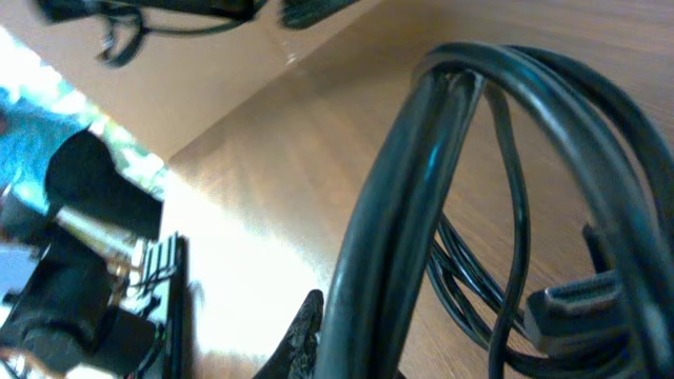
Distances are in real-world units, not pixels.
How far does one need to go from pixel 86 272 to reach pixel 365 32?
65.8 cm

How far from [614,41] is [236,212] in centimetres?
52.3

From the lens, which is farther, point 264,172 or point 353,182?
point 264,172

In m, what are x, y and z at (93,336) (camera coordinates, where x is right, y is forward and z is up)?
(-0.230, 0.323, -0.142)

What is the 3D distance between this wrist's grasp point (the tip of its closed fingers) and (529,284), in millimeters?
225

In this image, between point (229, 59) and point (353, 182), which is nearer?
point (353, 182)

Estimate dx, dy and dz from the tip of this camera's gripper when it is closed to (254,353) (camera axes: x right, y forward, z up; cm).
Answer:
(-8.0, 24.9, -13.2)

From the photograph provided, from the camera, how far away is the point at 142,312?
16.95 inches

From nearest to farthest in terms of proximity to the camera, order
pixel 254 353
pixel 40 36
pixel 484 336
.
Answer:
1. pixel 484 336
2. pixel 254 353
3. pixel 40 36

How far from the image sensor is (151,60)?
0.69 meters

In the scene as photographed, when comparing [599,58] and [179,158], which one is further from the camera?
[179,158]

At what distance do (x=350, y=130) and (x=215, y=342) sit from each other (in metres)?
0.33

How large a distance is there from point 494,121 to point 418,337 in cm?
22.5

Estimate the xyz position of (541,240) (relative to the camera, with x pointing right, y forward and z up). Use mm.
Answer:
(168, 274, -42)

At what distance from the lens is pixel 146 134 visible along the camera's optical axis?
75.9cm

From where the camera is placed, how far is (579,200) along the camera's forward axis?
279 mm

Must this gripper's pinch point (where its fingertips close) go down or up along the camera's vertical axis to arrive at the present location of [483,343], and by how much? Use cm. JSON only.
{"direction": "down", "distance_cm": 7.7}

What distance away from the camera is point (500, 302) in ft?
0.82

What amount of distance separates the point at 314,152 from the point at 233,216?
0.16 meters

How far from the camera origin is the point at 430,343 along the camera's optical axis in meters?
0.27

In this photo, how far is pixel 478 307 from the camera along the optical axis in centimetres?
26.8

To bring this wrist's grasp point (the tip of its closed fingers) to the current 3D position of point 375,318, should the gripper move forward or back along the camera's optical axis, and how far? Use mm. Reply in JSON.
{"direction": "back", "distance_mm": 40}

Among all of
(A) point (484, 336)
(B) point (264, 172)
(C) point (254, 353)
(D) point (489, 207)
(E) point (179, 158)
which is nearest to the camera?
(A) point (484, 336)

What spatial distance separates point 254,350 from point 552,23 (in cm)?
53.5

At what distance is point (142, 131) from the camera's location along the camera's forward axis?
75.3 cm

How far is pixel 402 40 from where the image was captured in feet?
2.04

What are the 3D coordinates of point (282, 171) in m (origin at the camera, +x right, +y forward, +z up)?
(-0.080, 0.536, 0.027)
